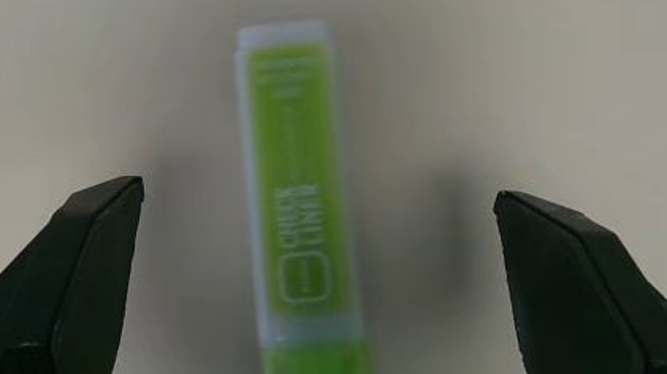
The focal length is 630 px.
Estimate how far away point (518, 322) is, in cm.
11.2
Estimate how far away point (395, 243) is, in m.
0.151
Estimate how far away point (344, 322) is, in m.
0.137
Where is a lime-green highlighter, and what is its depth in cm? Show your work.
Pixel: (309, 324)
Edge pixels: (253, 242), (350, 232)
Apparent span = √((350 - 253)² + (242 - 232)²) = 98 px
True span ≈ 2.2 cm
Distance = focal length × true span / apparent span = 630 × 2.2 / 98 = 14.1 cm
